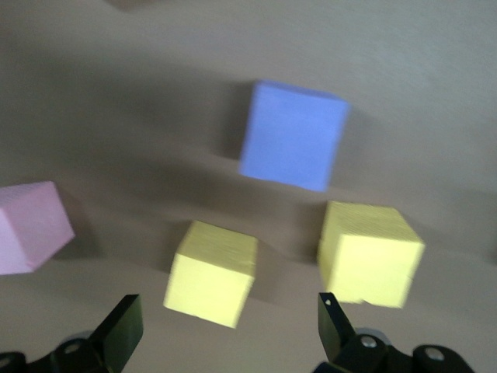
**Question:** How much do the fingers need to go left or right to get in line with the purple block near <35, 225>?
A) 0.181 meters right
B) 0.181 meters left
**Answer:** B) 0.181 meters left

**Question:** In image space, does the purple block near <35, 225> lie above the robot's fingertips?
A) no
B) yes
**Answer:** B) yes

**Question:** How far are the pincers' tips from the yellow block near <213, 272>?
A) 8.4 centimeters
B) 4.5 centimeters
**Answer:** A) 8.4 centimeters

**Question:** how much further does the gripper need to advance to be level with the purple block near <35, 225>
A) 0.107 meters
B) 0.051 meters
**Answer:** A) 0.107 meters

